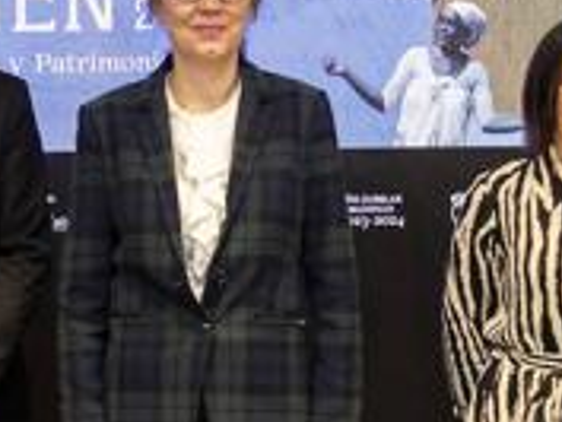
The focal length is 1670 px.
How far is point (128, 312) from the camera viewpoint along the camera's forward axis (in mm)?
2974

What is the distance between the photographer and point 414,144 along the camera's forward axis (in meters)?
3.88

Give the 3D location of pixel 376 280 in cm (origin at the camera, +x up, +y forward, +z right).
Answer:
(-16, 388, 22)

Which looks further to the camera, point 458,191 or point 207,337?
point 458,191

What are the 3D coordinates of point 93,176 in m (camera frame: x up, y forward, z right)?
(0.06, 2.99, -0.34)

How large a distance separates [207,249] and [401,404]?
1.10 metres

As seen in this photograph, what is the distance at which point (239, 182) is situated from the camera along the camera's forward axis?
116 inches

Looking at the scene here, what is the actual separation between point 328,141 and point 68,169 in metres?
0.94

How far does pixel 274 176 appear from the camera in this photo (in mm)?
2971

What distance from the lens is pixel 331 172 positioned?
3042mm

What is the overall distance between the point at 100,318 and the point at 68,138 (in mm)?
921

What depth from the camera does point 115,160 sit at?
2979mm

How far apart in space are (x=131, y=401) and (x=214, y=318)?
21cm

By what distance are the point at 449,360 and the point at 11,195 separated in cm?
89

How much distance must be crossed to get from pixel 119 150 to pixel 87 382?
42 cm

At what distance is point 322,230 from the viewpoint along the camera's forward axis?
3041mm

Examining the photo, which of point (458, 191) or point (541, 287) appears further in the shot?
point (458, 191)

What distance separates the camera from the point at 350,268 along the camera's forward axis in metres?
3.05

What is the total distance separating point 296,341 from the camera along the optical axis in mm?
2983

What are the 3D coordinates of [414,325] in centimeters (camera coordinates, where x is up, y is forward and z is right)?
(-26, 391, 31)
